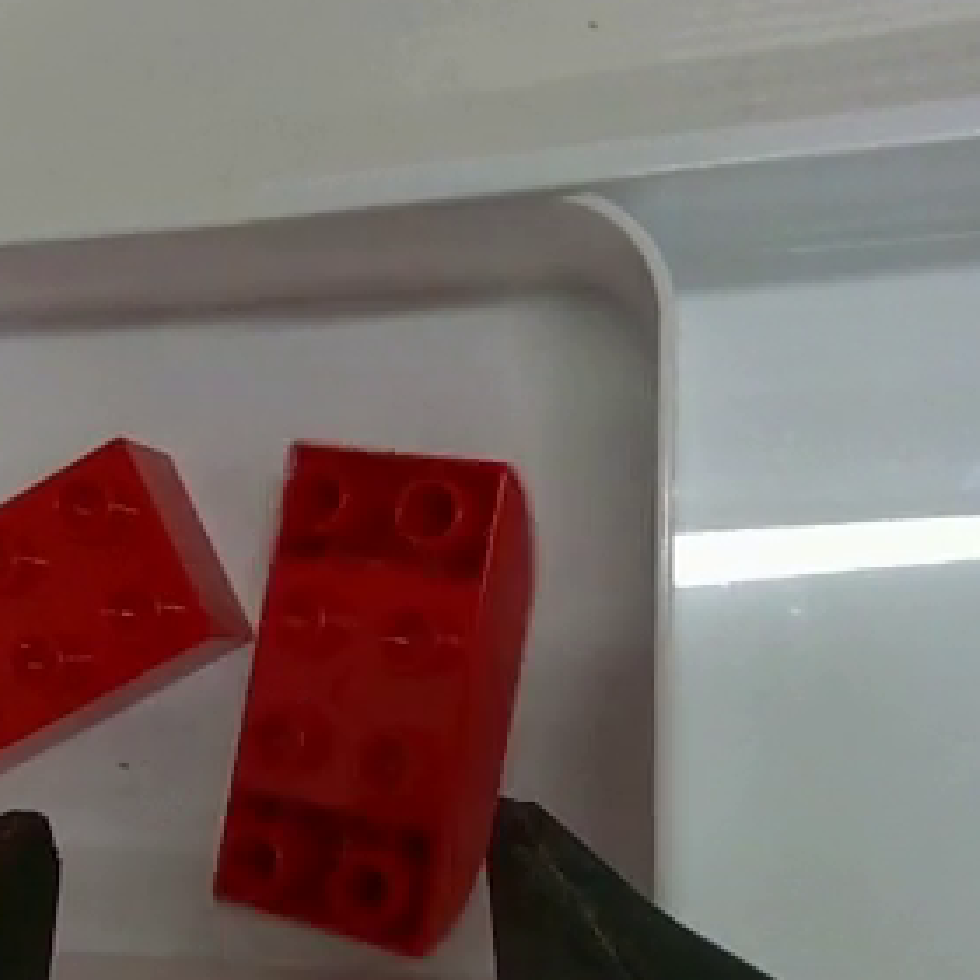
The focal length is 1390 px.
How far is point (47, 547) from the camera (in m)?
0.193
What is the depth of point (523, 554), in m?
0.190
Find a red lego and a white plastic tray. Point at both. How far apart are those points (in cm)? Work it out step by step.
Red lego: pixel (393, 628), depth ≈ 18.0 cm
White plastic tray: pixel (967, 446), depth ≈ 18.4 cm
Offset across the image ≈ 8.1 cm
Depth offset = 18.4 − 18.0 = 0.4 cm
Total distance = √(offset across the image² + depth offset²) = √(8.1² + 0.4²) = 8.1 cm
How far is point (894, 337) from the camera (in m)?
0.186
